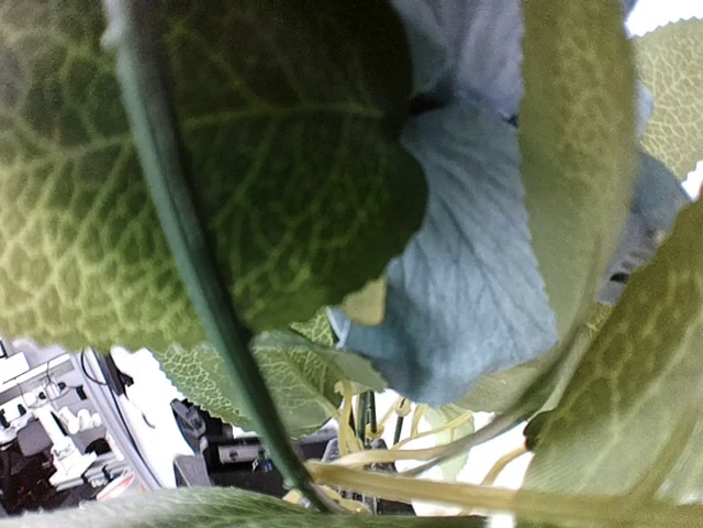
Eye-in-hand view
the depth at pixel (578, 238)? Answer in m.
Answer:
0.06 metres.
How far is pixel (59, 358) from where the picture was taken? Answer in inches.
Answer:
27 inches.
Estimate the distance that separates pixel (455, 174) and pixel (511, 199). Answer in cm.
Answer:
1 centimetre.
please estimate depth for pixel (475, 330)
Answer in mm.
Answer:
70 millimetres.
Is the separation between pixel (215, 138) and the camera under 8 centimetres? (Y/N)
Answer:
Y.
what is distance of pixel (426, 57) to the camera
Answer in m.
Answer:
0.06 metres.
